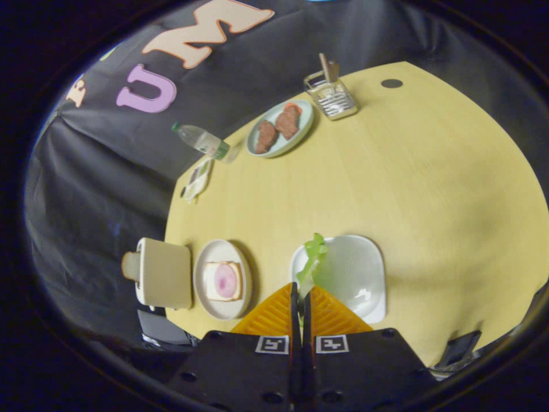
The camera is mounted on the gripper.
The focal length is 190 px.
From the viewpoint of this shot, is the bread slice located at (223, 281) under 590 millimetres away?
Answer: Yes.
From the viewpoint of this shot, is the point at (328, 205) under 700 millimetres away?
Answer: Yes.
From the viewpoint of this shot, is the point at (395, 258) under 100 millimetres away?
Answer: No.
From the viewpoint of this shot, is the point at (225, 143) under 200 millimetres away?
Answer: No.
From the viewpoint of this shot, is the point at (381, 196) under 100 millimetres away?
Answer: No.
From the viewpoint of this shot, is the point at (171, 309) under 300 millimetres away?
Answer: No.
